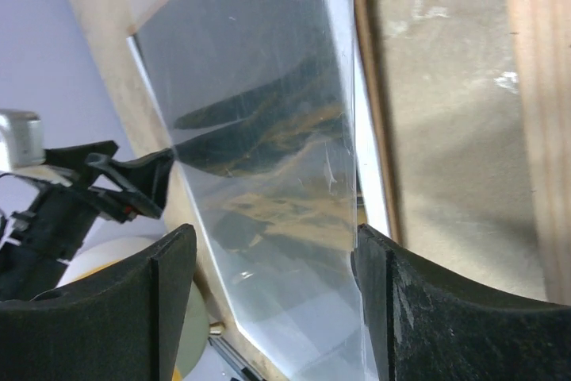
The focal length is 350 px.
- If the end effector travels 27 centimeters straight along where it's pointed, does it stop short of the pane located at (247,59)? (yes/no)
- no
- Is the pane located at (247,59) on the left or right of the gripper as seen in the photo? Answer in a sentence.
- Aligning the TCP with the pane located at (247,59) requires a shift to the left.
